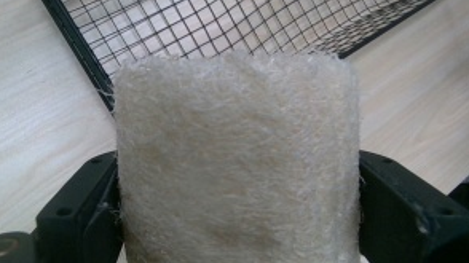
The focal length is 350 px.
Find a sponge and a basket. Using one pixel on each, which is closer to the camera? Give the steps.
Sponge: at (238, 121), depth ~ 6.8 cm
Basket: at (134, 8), depth ~ 26.0 cm
Depths: 6.8 < 26.0
Closer: sponge
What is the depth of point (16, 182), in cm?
23.8
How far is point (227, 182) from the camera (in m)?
0.071
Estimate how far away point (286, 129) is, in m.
0.069
